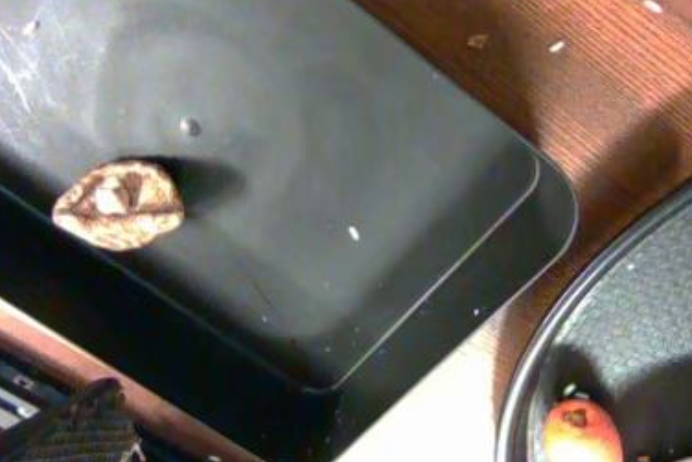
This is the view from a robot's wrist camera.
Prompt: Could you estimate how far the shallow black tray near (x=102, y=11) is from the camera?
Response: The camera is 22.7 cm from the shallow black tray near (x=102, y=11).

Prompt: Should you shift left or right to be lined up with the shallow black tray near (x=102, y=11)?
Response: Left.

Prompt: How much do I need to move up or down, in my own frame, to center the gripper on the shallow black tray near (x=102, y=11)?
Response: Roughly 3.6 cm up.

